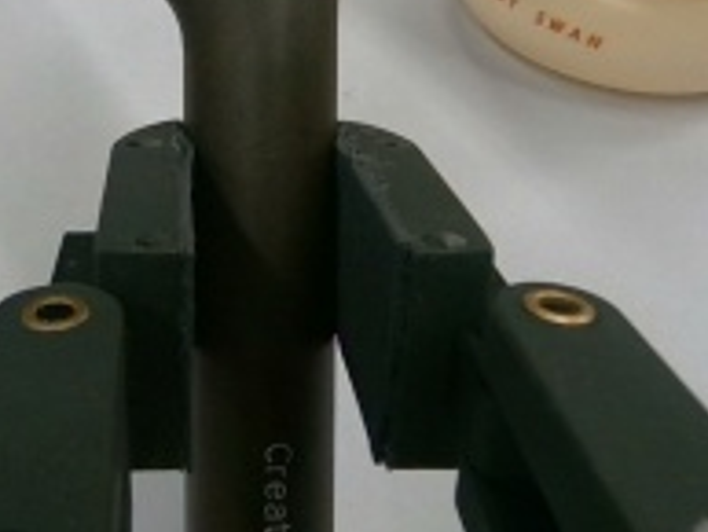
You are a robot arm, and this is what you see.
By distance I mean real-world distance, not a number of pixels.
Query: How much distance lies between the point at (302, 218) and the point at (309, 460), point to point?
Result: 3.1 centimeters
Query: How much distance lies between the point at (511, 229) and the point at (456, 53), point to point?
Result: 6.5 centimeters
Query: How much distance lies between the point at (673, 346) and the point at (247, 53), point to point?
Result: 12.3 centimeters
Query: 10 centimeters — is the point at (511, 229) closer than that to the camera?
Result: no
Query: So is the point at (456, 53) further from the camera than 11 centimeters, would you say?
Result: yes
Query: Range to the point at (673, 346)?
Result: 18.0 centimeters
